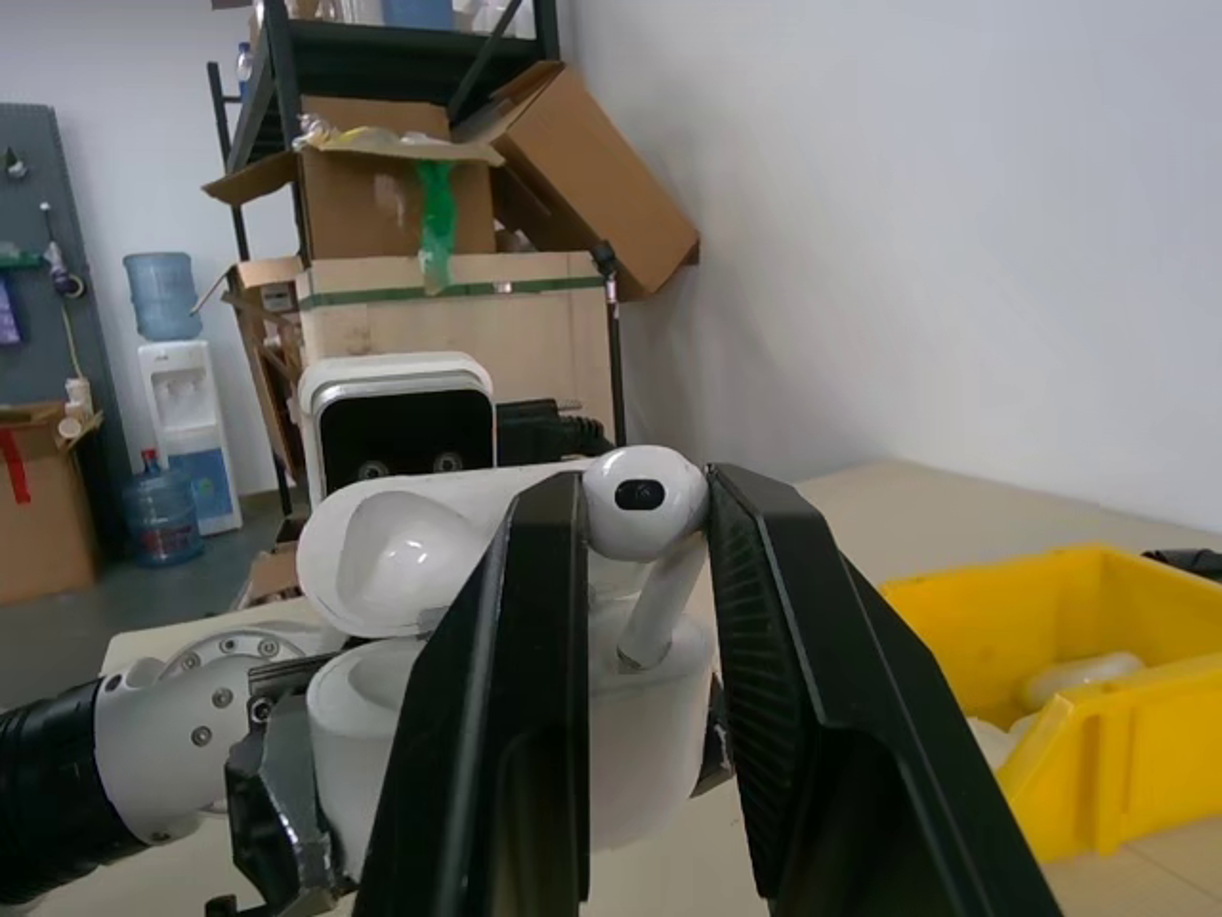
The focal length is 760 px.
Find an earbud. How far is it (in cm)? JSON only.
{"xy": [646, 495], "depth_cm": 9.5}
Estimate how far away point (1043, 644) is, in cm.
42.0
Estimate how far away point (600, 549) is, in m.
0.094
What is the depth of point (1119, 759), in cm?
28.7
